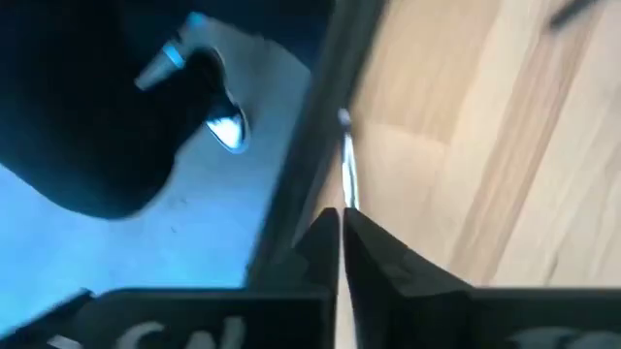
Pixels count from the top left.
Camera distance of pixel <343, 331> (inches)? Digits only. 7.5
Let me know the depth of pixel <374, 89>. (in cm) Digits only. 18.1
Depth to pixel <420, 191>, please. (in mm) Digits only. 181
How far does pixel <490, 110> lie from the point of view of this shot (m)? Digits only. 0.174
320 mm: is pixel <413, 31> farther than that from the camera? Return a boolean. False
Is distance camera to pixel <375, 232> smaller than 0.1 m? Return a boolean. True
